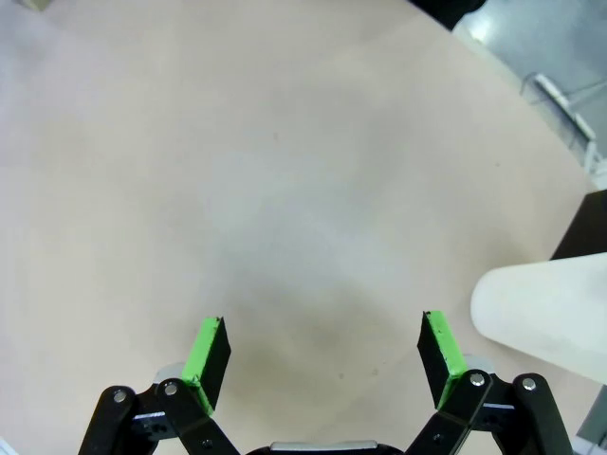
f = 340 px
How far is pixel (594, 333) from me, looking through this camera?
A: 70 mm
B: 124 mm
-> B
Guess how far pixel (302, 146) is from the lens.
A: 257 mm
B: 435 mm
C: 152 mm
D: 736 mm
-> A
Camera distance of pixel (594, 250)?
A: 233 mm
B: 112 mm
C: 484 mm
-> A
Could you check which is nearer to the camera, the white tapered cup at (550, 318) or pixel (188, 173)?
A: the white tapered cup at (550, 318)
B: pixel (188, 173)
-> A
What's the depth to pixel (531, 397)?
A: 333 mm
B: 158 mm
C: 75 mm
D: 703 mm
-> C
Which is nearer to the camera, would you say: pixel (477, 37) or pixel (486, 84)?
A: pixel (486, 84)
B: pixel (477, 37)
-> A
Measure pixel (486, 84) to the white tapered cup at (550, 318), straight line.
A: 413 mm
B: 236 mm
-> B
